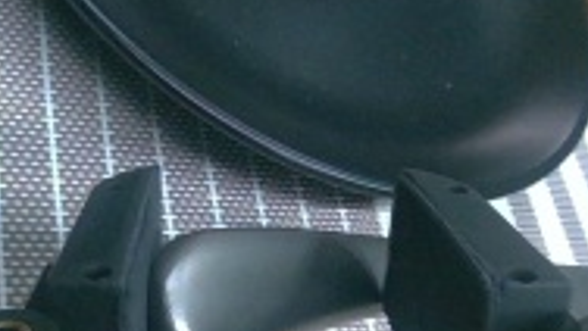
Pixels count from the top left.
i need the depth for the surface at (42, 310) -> about 0.072 m
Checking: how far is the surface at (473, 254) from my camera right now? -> about 0.084 m
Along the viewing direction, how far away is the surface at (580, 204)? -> about 0.247 m
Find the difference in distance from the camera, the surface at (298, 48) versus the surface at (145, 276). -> about 0.102 m
